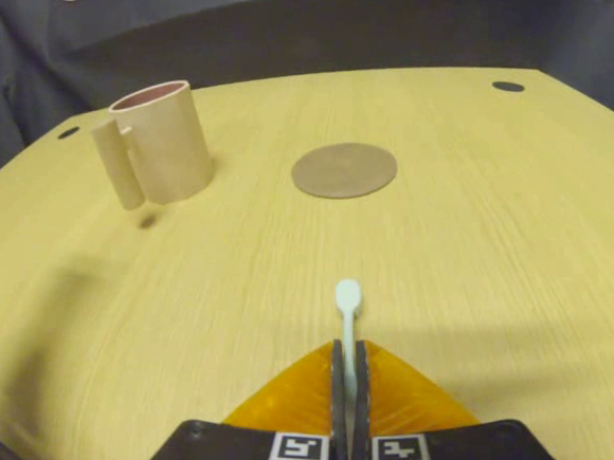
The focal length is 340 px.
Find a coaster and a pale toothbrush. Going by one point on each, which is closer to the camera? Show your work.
Coaster: at (344, 169), depth ≈ 29.7 cm
Pale toothbrush: at (347, 306), depth ≈ 16.3 cm
Comparison: 16.3 < 29.7
Closer to the camera: pale toothbrush
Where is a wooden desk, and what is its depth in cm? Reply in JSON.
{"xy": [521, 249], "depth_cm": 19.9}
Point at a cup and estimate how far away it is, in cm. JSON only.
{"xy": [157, 142], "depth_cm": 24.1}
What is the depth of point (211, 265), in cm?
20.5
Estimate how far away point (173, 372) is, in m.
0.135
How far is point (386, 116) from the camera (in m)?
0.396
